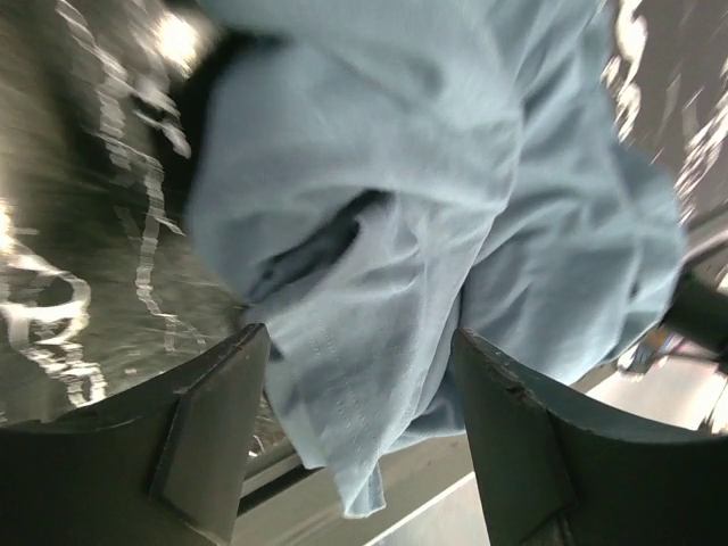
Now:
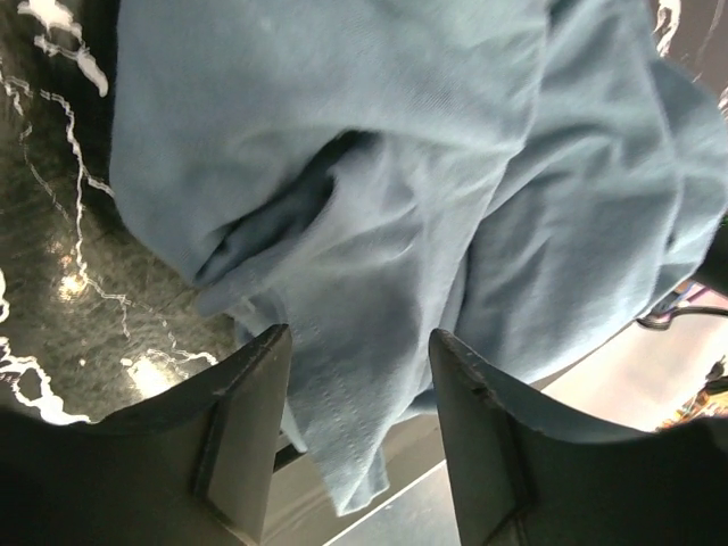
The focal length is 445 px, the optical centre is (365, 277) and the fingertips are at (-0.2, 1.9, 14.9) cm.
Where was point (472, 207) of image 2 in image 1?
[464, 255]
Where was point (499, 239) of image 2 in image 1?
[488, 283]
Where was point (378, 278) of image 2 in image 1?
[386, 307]
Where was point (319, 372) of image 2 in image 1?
[333, 385]
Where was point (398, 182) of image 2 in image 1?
[405, 231]
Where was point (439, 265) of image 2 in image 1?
[436, 302]
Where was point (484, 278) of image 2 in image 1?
[474, 316]
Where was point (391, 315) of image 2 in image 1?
[395, 339]
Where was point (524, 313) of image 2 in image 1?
[509, 347]
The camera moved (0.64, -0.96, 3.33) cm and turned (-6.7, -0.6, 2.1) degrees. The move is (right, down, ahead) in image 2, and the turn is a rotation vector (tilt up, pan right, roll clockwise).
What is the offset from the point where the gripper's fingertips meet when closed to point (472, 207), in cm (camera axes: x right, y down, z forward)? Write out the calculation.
In image 1: (464, 255)
Lens distortion: small, but the parallax is too slight for a reliable depth
Depth ≈ 19.0 cm
Right of the camera = (x - centre x) × depth / focal length = (472 - 365) × 19.0 / 445 = 4.6 cm
Down from the camera = (y - centre y) × depth / focal length = (207 - 277) × 19.0 / 445 = -3.0 cm
From the fingertips = (right, down, depth) - fingertips = (4.6, -3.0, 19.0) - (-0.2, 1.9, 14.9) = (4.8, -4.9, 4.1) cm
Between the fingers? no
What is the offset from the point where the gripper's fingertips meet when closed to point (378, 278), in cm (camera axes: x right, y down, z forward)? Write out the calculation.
In image 1: (386, 307)
Lens distortion: small
Without the rotation = (386, 307) rotated by (6.7, 0.6, -2.1) degrees = (391, 254)
Shift in y = 254 - 278 = -24 px
Pixels from centre = 254 - 277 = -23 px
Depth = (focal length × move down - pixels from centre × move ahead) / shift = (445 × (-0.96) - (-23) × 3.33) / (-24) = (-427.2 - (-76.59)) / (-24) = -350.61 / (-24) = 14.6 cm
Right of the camera = (x - centre x) × depth / focal length = (378 - 365) × 14.6 / 445 = 0.4 cm
Down from the camera = (y - centre y) × depth / focal length = (278 - 277) × 14.6 / 445 = 0.0 cm
From the fingertips = (right, down, depth) - fingertips = (0.4, 0.0, 14.6) - (-0.2, 1.9, 14.9) = (0.6, -1.9, -0.3) cm
Between the fingers? maybe
